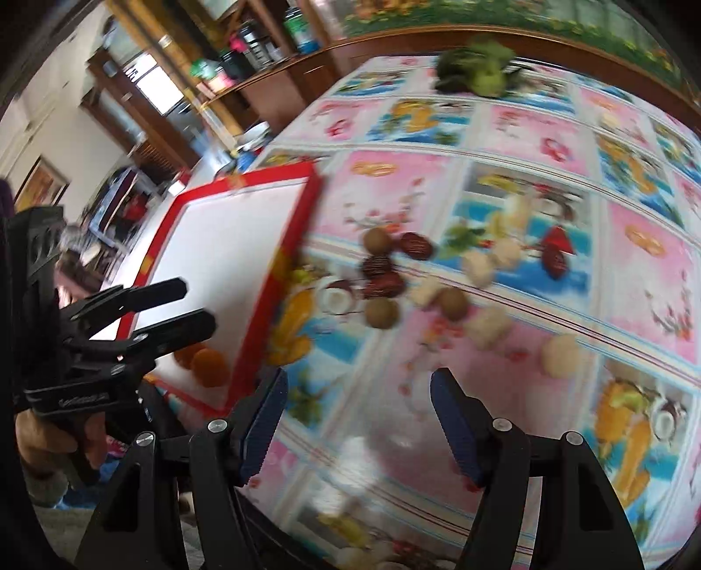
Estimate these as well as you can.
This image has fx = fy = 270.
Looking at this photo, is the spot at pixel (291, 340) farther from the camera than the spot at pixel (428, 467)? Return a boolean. true
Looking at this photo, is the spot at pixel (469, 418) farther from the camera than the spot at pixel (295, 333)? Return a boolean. false
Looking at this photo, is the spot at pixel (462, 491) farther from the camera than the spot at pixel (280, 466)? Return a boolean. false
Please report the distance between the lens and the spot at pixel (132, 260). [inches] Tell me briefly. Depth: 94.2 in.
